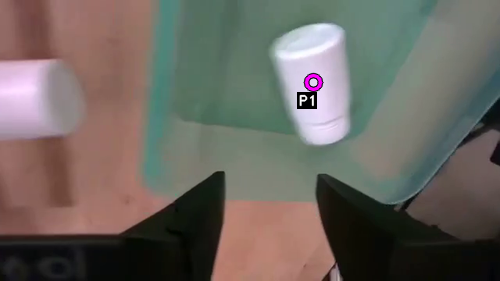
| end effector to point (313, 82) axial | 68 millimetres |
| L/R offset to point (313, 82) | right by 29 millimetres |
